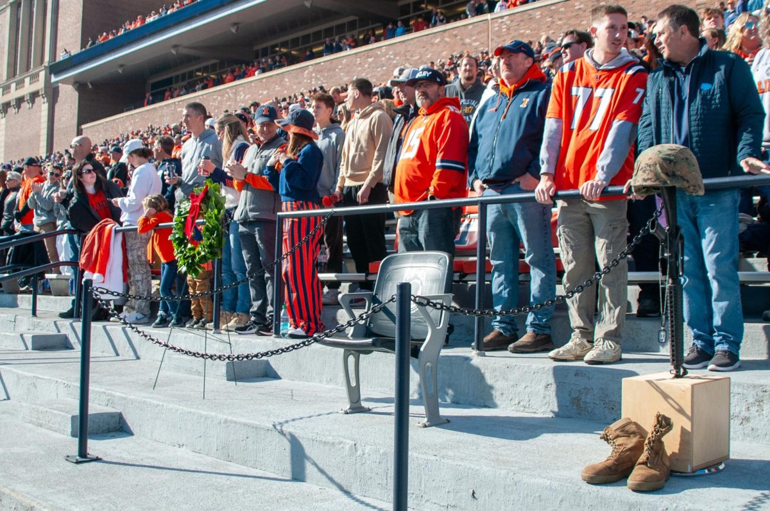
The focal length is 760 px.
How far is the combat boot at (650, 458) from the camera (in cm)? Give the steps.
Opposite edges: (670, 417), (637, 492)
Real size ≈ 34.3 cm
Size in pixels = √((670 − 637)² + (492 − 417)²) = 82 px
Depth = focal length × real size / size in pixels = 760 × 34.3 / 82 = 317.9 cm
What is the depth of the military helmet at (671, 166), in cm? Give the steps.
Opposite edges: (630, 181), (703, 181)
Real size ≈ 35.7 cm
Size in pixels = 703 − 630 = 73 px
Depth = focal length × real size / size in pixels = 760 × 35.7 / 73 = 371.7 cm
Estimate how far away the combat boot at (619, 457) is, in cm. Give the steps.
Opposite edges: (627, 417), (592, 484)
Real size ≈ 32.5 cm
Size in pixels = √((627 − 592)² + (484 − 417)²) = 76 px
Depth = focal length × real size / size in pixels = 760 × 32.5 / 76 = 325.0 cm
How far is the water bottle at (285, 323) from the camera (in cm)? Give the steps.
Opposite edges: (284, 304), (284, 337)
Real size ≈ 29.2 cm
Size in pixels = 337 − 304 = 33 px
Depth = focal length × real size / size in pixels = 760 × 29.2 / 33 = 672.5 cm
